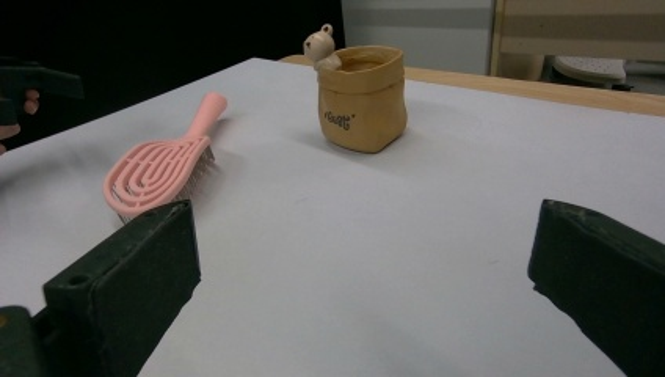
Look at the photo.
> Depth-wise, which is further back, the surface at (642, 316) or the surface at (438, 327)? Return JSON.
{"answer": "surface at (438, 327)"}
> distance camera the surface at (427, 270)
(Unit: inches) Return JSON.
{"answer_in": 7.8}
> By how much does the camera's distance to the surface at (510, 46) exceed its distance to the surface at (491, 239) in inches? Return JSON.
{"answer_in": 43.2}
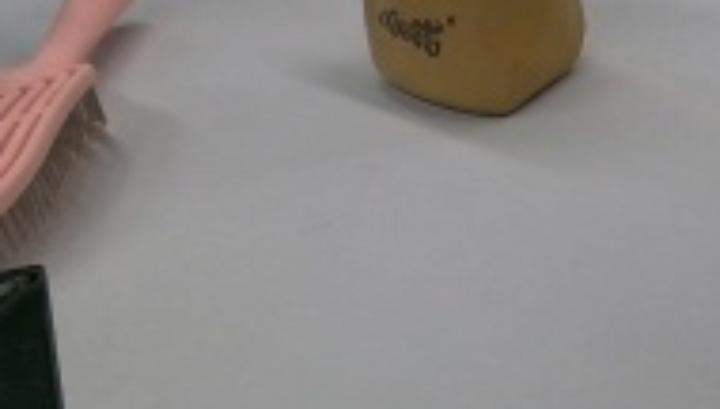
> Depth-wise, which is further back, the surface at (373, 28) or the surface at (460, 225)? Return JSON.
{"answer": "surface at (373, 28)"}
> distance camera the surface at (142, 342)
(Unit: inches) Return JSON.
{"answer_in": 9.4}
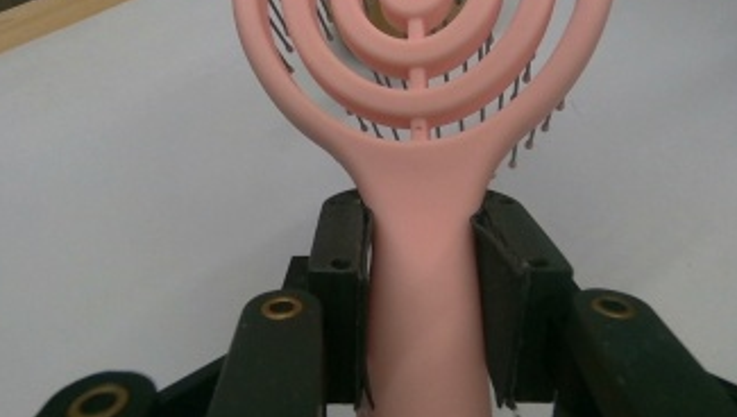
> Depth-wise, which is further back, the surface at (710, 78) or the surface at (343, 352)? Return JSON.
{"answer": "surface at (710, 78)"}
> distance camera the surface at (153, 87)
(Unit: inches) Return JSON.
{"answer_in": 10.9}
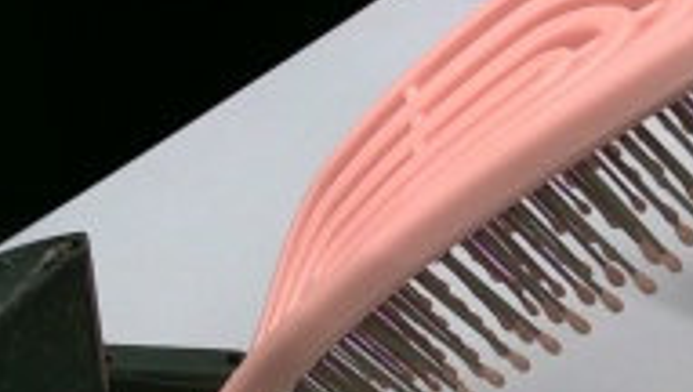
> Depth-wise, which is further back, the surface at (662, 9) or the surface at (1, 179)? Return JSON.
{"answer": "surface at (1, 179)"}
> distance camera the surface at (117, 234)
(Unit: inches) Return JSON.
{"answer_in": 18.1}
